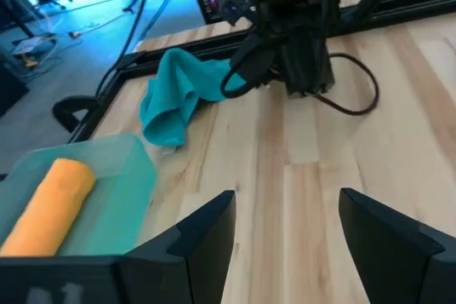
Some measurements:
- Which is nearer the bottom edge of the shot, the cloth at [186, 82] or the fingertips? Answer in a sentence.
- The fingertips are nearer the bottom of the shot than the cloth at [186, 82].
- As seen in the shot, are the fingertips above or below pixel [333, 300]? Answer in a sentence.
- The fingertips appear above pixel [333, 300] in the shot.
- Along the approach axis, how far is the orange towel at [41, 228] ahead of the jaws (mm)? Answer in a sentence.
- In the gripper's forward direction, the gap from the tips to the orange towel at [41, 228] measures 183 millimeters.
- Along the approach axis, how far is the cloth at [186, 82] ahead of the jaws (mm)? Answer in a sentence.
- In the gripper's forward direction, the gap from the tips to the cloth at [186, 82] measures 351 millimeters.
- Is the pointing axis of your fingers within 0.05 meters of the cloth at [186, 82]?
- no
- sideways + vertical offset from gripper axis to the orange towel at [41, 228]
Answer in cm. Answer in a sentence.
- It's 27.7 centimeters to the left and 14.4 centimeters down in the gripper's frame.
